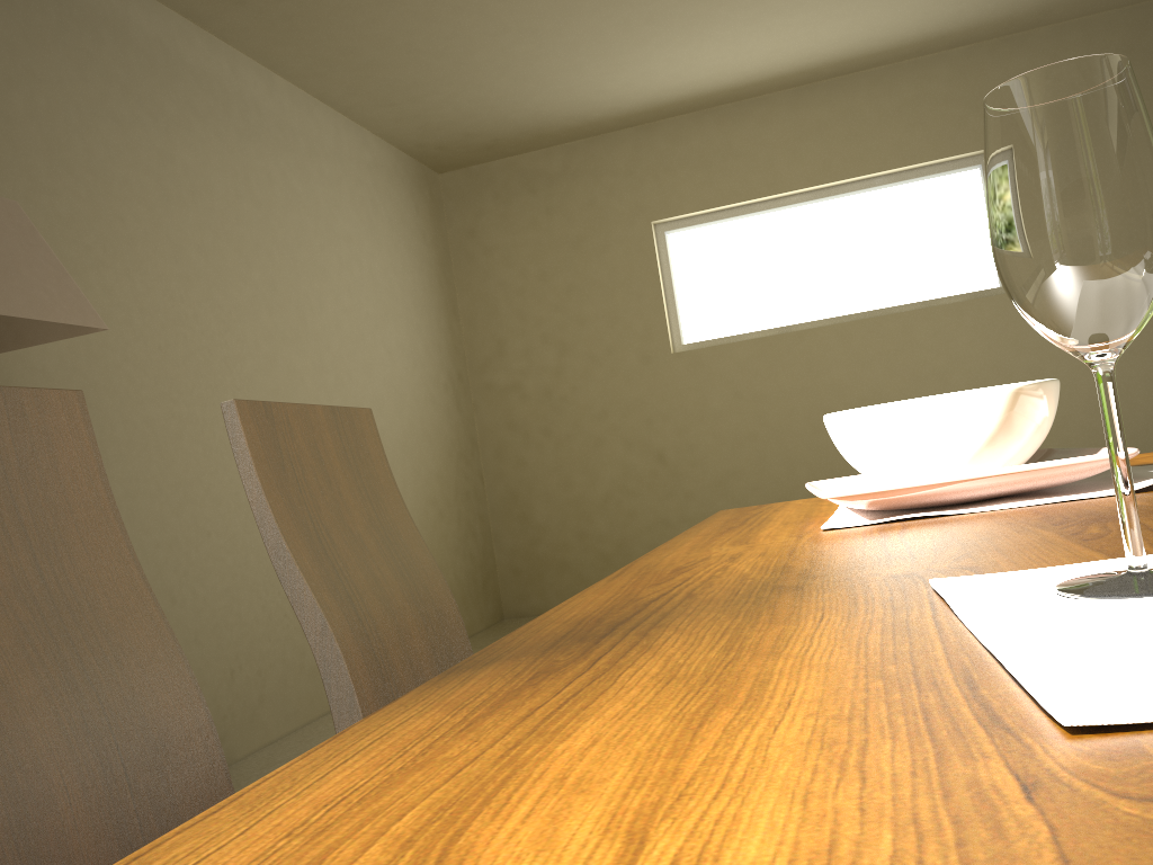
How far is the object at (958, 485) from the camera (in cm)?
103.7
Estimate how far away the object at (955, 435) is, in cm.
103.8
